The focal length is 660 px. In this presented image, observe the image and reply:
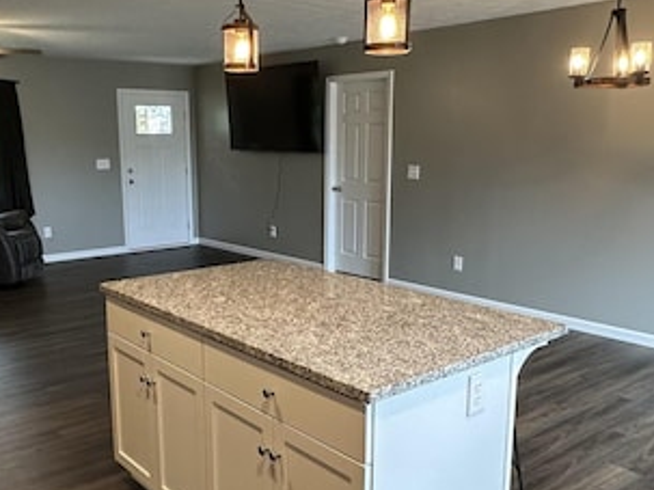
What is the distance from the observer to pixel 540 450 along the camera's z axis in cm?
314

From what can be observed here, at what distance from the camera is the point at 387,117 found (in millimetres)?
6086

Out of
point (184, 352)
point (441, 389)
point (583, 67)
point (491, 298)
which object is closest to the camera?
point (441, 389)

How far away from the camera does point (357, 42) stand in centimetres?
623

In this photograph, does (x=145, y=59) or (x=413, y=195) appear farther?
(x=145, y=59)

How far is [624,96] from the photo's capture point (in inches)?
180

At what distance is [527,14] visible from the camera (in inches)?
196

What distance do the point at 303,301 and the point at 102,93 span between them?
241 inches

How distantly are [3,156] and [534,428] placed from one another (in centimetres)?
595

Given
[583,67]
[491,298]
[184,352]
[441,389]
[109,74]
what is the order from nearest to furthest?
[441,389] < [184,352] < [583,67] < [491,298] < [109,74]

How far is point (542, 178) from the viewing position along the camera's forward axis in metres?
5.06

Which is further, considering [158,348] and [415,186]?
[415,186]

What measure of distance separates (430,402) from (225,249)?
6.60m

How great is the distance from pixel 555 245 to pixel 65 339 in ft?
12.0

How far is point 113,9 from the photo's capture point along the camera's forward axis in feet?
15.0

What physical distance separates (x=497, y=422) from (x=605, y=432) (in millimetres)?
1670

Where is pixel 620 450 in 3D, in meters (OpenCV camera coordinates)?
(1.37, 0.96, 3.16)

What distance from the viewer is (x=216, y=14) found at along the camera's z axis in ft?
15.8

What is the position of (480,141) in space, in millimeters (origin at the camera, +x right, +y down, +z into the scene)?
(1209, -821, 5388)

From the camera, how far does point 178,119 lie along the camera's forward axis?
27.3ft

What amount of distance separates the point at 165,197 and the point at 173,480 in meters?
6.27

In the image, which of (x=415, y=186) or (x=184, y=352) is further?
(x=415, y=186)

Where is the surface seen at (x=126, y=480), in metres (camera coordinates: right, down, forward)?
(-0.88, 1.02, 2.81)
